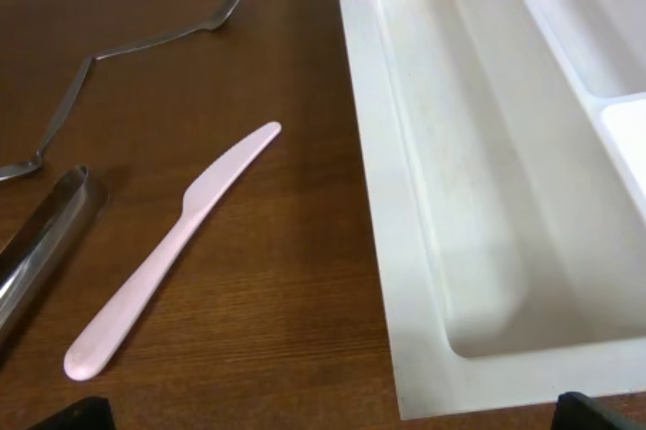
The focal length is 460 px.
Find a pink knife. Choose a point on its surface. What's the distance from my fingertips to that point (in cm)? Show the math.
Where the fingertips would meet: at (332, 419), depth ≈ 9.5 cm
Pink knife: at (100, 339), depth ≈ 21.8 cm
Forward = object depth - fingertip depth = 21.8 - 9.5 = 12.3 cm
Right of the fingertips ≈ -11.2 cm
Down from the fingertips ≈ 0.6 cm
Distance = √(forward² + right² + down²) = √(12.3² + (-11.2)² + 0.6²) = 16.6 cm
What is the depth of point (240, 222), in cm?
24.7
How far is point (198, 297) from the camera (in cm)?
22.7
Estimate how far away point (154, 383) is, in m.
0.207
